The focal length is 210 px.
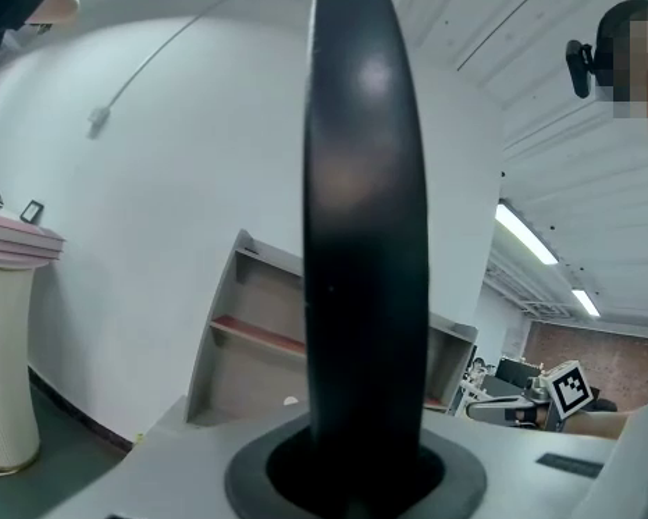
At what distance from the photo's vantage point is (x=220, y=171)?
721 mm

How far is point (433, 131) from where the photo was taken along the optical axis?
0.88 meters

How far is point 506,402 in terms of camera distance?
0.21 metres

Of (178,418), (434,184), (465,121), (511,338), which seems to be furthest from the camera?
(511,338)

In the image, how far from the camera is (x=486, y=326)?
3315 mm

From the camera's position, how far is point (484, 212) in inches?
34.36

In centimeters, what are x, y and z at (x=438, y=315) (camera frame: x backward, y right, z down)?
(-75.9, 46.9, 21.9)

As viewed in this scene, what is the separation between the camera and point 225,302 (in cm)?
62.5

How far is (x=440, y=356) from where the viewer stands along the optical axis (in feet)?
2.38

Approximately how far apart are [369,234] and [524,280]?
422.4 cm

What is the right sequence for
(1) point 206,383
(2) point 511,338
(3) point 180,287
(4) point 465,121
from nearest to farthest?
(1) point 206,383
(3) point 180,287
(4) point 465,121
(2) point 511,338

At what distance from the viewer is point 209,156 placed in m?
0.72

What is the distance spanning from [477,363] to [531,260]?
5.809 ft

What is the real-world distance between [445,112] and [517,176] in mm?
1250

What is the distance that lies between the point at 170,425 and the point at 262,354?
0.37m

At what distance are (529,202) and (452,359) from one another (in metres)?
2.12

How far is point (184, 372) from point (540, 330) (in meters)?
6.22

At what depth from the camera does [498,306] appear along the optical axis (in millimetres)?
3425

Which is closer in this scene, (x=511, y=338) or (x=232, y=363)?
(x=232, y=363)

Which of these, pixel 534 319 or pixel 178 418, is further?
pixel 534 319

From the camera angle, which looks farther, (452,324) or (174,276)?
(452,324)

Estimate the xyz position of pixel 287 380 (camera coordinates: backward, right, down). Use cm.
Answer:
(-65.4, -13.7, 41.6)

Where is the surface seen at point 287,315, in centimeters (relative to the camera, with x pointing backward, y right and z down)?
(-68.7, -12.6, 18.5)
